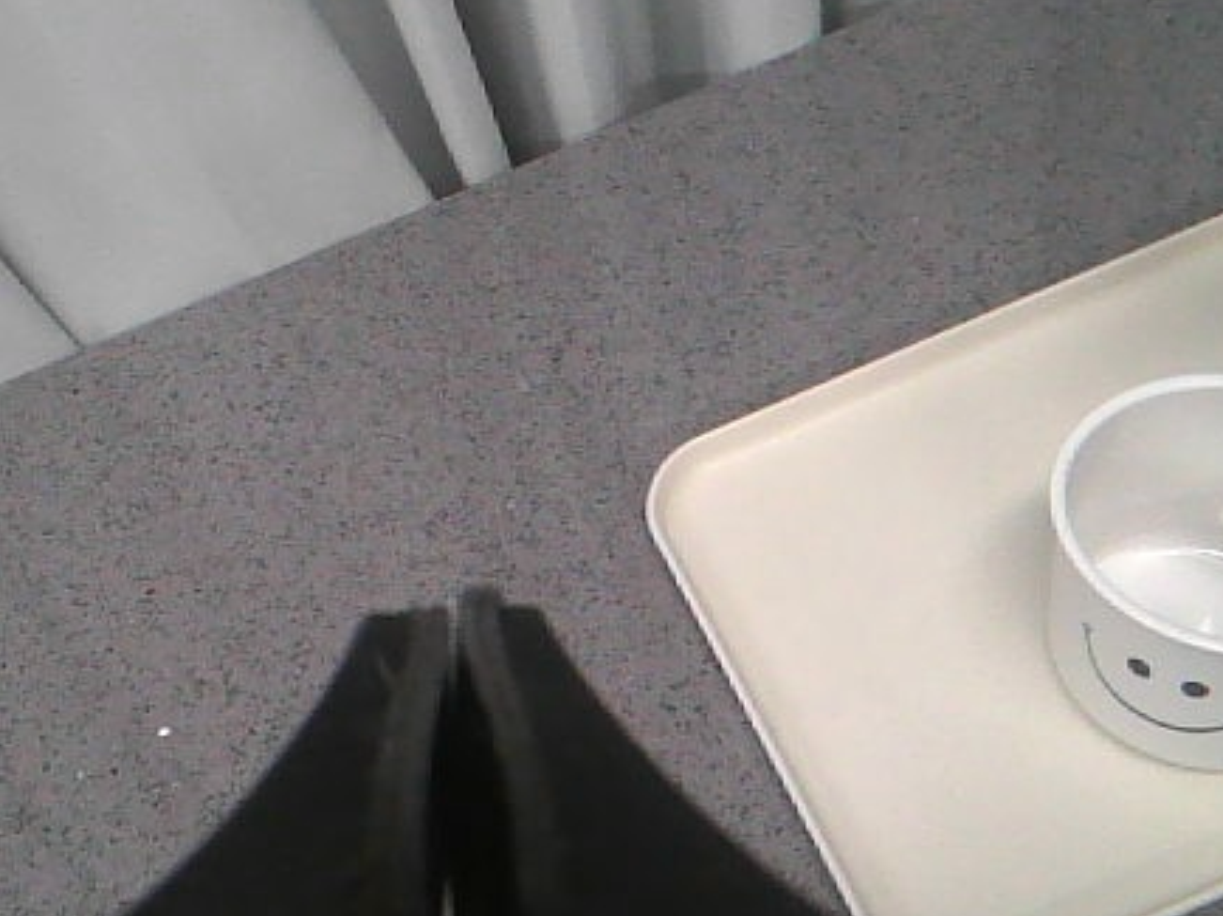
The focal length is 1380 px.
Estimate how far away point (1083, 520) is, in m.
0.451
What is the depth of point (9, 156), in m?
0.619
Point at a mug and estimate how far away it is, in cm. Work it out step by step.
Location: (1196, 491)
Opposite edges: (1199, 376), (1199, 768)
Span in the image = 768 - 376 = 392 px
Actual span ~ 11.8 cm
Depth = focal length * actual span / span in the image = 1380 * 11.8 / 392 = 41.5 cm
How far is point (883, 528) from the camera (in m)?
0.511
